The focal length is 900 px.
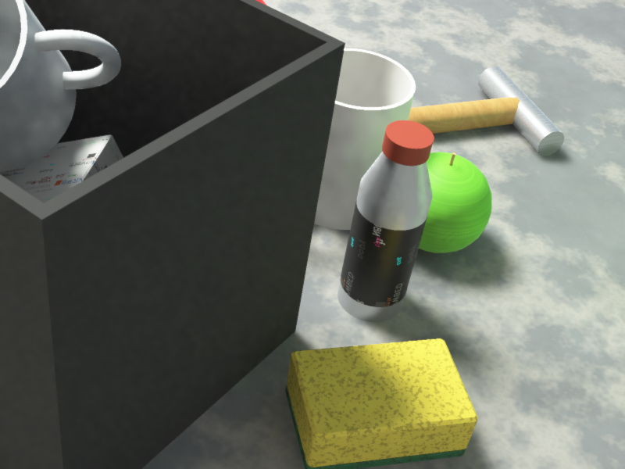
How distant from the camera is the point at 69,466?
0.446 meters

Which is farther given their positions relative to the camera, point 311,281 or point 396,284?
point 311,281

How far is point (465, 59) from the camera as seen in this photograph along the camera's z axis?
92.8cm

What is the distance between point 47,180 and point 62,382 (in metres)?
0.139

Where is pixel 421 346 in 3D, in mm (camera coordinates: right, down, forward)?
(68, 70, 565)

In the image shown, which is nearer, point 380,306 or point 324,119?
point 324,119

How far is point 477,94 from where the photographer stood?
0.877m

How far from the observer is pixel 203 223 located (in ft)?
1.437

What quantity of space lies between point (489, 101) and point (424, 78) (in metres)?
0.089

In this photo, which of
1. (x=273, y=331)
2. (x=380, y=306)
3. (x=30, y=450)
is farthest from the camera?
(x=380, y=306)

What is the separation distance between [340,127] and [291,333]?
149mm

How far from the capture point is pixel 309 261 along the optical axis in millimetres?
666

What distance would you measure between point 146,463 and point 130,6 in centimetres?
27.1

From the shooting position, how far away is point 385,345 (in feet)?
1.843

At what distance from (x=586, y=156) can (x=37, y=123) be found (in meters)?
0.516

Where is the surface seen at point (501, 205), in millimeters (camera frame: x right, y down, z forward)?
(156, -24, 748)

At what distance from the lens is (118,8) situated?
0.553m

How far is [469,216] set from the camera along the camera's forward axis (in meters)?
0.648

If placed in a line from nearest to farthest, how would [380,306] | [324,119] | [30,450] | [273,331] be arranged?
[30,450] → [324,119] → [273,331] → [380,306]

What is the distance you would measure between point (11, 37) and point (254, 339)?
9.13 inches

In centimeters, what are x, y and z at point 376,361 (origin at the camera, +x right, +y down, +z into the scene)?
(3.9, 7.7, 55.1)

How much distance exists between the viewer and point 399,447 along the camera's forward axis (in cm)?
52.9
